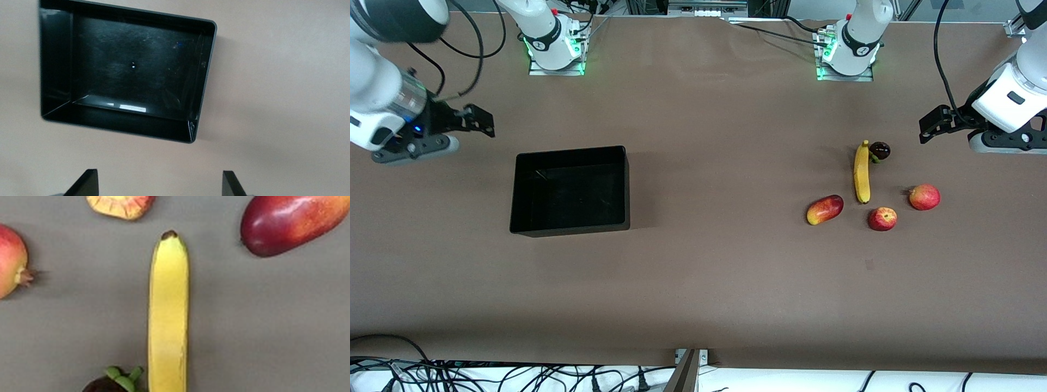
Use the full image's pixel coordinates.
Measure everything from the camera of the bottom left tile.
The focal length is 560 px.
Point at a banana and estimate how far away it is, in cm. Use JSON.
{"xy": [170, 330], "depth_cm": 54.8}
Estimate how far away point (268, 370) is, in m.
0.591
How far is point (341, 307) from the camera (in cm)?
57.8
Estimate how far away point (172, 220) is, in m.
0.570
